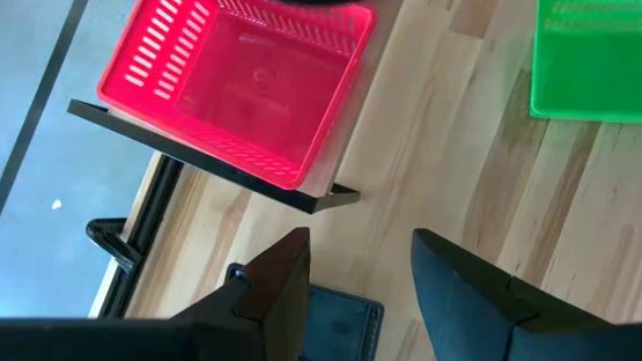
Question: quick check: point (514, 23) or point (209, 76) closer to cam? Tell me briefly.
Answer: Looks like point (209, 76).

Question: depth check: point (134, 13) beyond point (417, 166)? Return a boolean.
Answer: False

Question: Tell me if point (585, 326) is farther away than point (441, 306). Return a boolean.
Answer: False

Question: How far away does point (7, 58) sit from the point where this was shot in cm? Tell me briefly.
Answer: About 172.1 centimetres from the camera.

